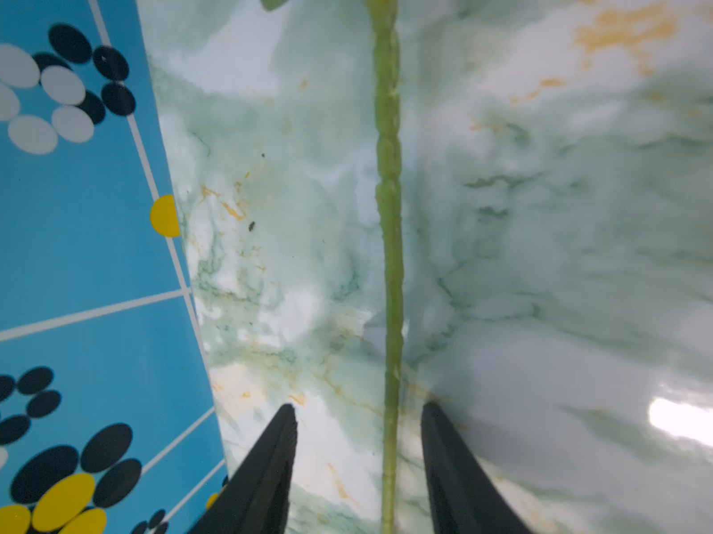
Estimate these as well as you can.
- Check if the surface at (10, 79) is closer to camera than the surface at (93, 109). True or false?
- True.
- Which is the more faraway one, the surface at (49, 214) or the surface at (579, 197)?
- The surface at (49, 214).
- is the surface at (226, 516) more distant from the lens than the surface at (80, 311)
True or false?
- False.
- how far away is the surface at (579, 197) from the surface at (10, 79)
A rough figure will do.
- Roughly 230 mm.
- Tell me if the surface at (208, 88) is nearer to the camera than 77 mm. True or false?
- False.
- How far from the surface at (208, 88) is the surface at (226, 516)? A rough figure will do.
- Roughly 119 mm.
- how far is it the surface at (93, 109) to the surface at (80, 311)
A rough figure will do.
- Roughly 106 mm.
